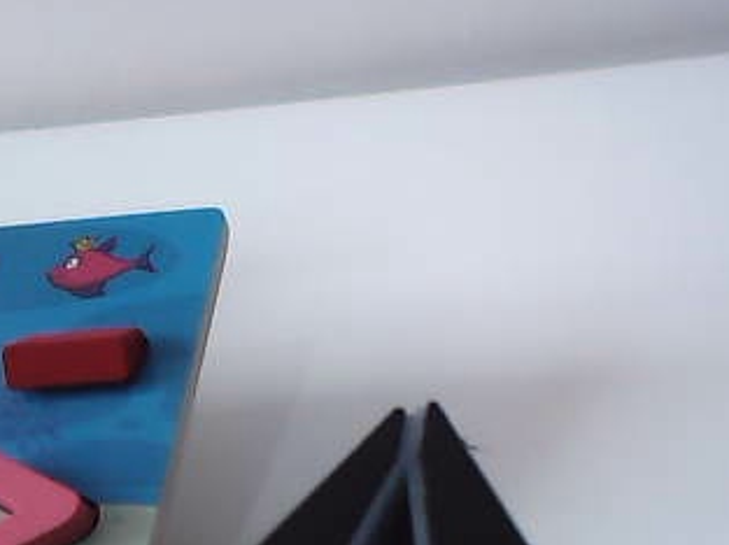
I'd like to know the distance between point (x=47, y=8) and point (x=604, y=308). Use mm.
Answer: approx. 368 mm
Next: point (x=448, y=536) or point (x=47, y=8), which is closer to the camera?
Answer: point (x=448, y=536)
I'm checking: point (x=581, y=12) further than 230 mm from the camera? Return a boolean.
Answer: true
